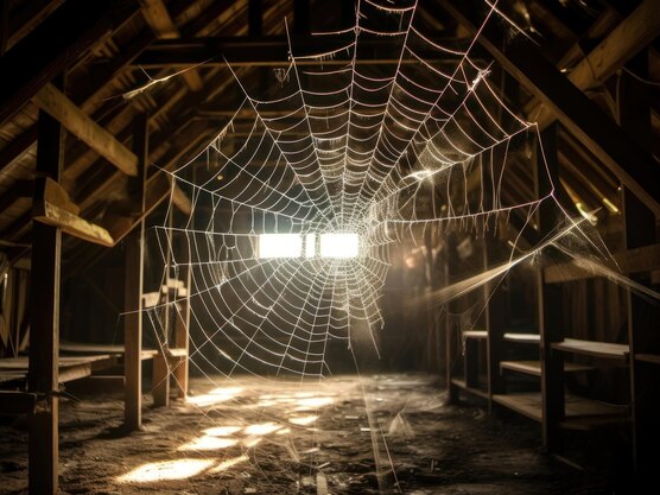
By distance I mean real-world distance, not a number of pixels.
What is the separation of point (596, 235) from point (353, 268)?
8482 millimetres

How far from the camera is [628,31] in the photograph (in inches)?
157

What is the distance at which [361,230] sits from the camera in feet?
32.4

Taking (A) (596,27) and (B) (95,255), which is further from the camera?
(B) (95,255)

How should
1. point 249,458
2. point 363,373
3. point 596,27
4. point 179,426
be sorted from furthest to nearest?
1. point 363,373
2. point 179,426
3. point 249,458
4. point 596,27

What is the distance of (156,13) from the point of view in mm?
5266

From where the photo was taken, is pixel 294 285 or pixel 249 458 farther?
pixel 294 285

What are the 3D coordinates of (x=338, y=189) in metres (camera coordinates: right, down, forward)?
(0.18, -1.20, 11.09)

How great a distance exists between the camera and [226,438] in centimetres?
650

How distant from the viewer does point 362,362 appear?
14098 mm

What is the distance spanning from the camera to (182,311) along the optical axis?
9653mm

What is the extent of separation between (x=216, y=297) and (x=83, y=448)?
7.77m

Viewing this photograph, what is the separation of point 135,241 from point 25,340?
3.60 m

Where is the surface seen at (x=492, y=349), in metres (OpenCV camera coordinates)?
(2.25, 1.41, 7.44)

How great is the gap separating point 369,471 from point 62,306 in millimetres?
9437

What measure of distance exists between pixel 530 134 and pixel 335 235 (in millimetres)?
3987

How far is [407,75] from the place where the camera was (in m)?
8.93

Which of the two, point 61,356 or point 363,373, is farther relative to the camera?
point 363,373

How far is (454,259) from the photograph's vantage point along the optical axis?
9.52 meters

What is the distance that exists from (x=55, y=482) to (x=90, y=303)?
8809mm

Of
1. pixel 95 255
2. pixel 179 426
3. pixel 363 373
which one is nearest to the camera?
pixel 179 426

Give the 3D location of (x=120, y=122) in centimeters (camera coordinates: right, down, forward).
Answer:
(-282, -168, 725)

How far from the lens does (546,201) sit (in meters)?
5.89
